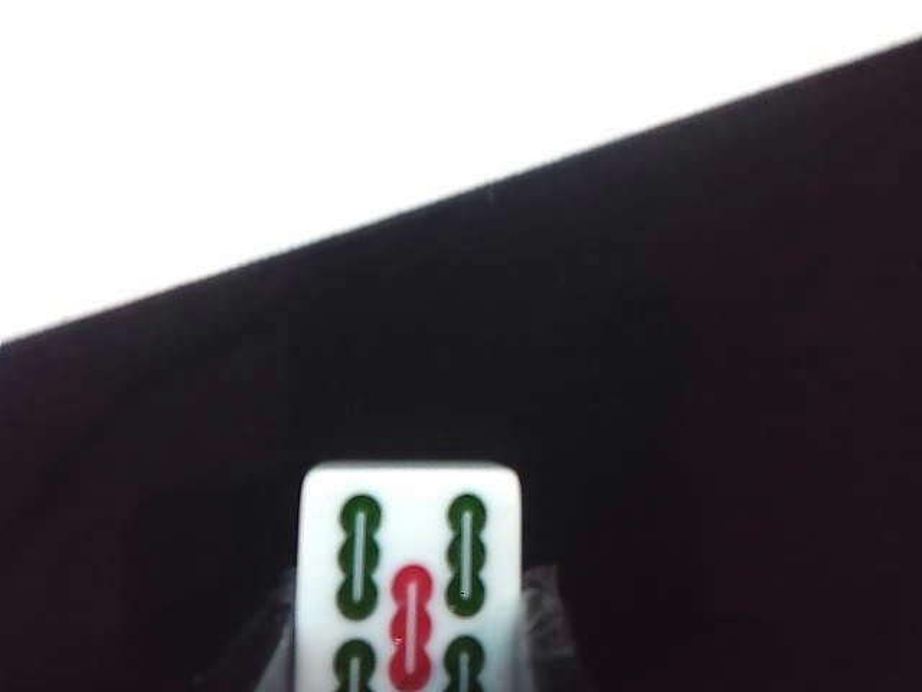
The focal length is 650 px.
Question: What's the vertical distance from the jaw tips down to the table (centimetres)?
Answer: 2.4 cm

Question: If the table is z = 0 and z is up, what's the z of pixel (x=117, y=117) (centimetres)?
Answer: 0.0 cm

